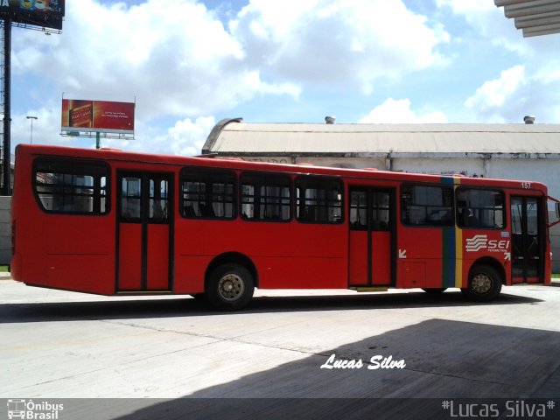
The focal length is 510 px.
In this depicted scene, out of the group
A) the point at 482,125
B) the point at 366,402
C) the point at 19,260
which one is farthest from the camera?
the point at 482,125

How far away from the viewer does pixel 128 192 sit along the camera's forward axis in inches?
366

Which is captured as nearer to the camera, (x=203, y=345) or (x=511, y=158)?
(x=203, y=345)

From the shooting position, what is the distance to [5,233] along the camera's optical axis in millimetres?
18609

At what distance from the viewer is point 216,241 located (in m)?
9.88

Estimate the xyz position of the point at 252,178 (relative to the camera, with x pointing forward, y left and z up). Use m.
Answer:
(10.20, 0.55, 0.62)

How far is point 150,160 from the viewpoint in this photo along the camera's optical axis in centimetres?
945

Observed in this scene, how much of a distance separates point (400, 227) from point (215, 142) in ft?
65.8

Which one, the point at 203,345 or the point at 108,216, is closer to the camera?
the point at 203,345

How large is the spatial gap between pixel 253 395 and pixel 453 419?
1840 mm

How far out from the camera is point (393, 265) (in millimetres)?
11320

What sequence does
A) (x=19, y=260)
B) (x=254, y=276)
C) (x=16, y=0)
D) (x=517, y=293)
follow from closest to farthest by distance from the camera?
(x=19, y=260), (x=254, y=276), (x=517, y=293), (x=16, y=0)

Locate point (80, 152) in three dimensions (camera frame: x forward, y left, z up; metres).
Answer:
(8.99, 3.51, 1.01)

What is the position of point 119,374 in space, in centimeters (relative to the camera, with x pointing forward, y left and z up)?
(550, 173, -178)

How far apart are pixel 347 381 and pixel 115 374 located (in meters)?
2.51

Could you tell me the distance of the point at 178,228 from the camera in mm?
9594

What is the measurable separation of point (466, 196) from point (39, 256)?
920cm

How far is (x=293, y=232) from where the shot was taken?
10.5m

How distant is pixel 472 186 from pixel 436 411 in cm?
842

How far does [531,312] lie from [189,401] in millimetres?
8555

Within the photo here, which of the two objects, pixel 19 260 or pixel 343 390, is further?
pixel 19 260

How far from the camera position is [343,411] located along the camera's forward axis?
4.57 metres

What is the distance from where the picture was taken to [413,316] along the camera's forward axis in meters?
9.98
